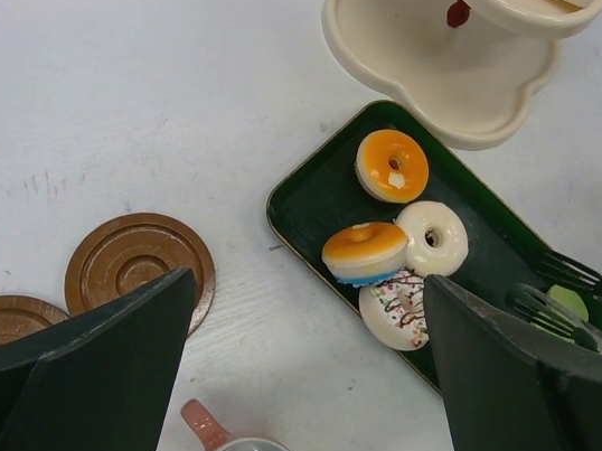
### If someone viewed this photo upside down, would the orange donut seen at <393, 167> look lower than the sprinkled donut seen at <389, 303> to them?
yes

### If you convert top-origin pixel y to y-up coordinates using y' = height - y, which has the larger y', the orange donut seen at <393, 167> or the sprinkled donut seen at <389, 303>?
the orange donut

